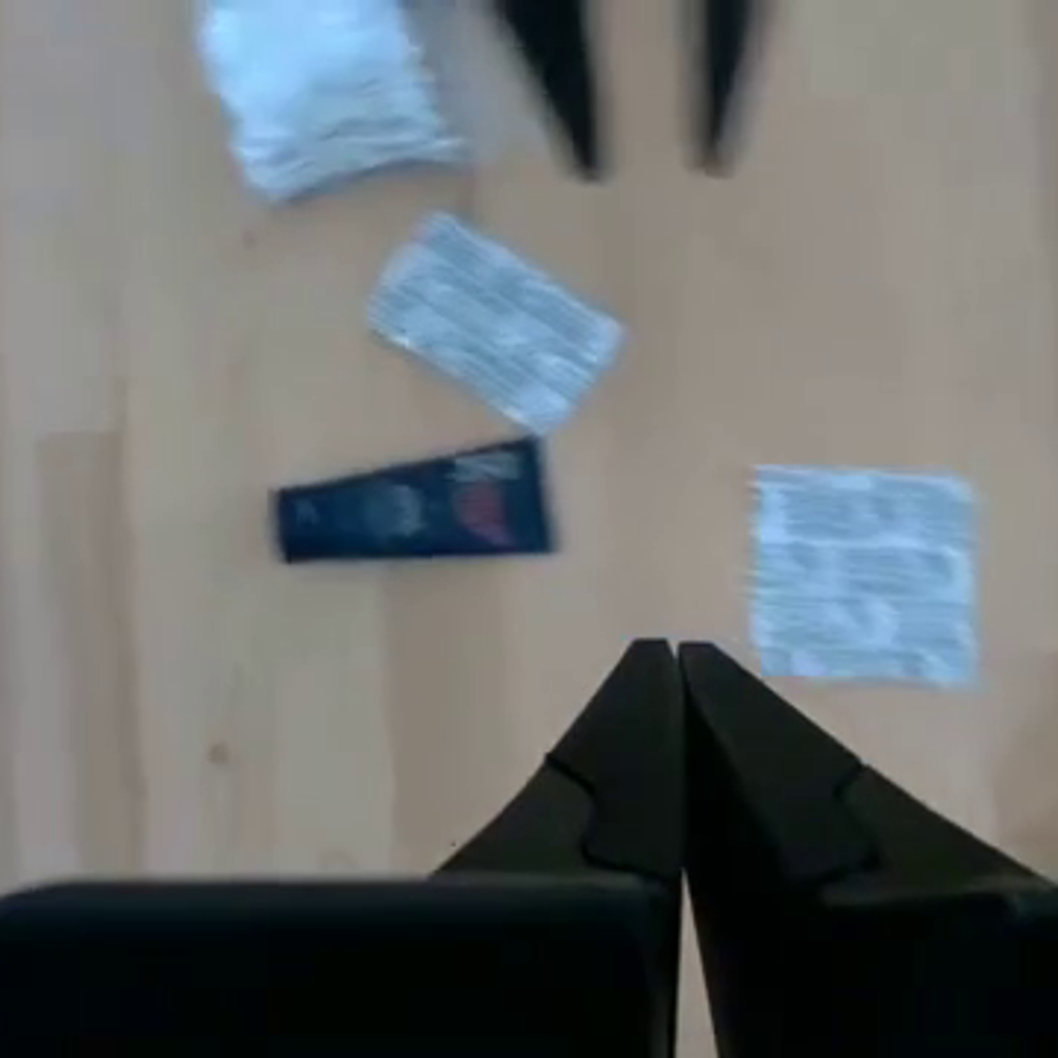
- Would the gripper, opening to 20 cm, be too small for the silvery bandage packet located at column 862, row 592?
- no
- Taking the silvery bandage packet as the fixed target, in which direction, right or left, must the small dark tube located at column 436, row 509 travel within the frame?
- right
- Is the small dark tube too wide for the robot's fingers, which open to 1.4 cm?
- yes
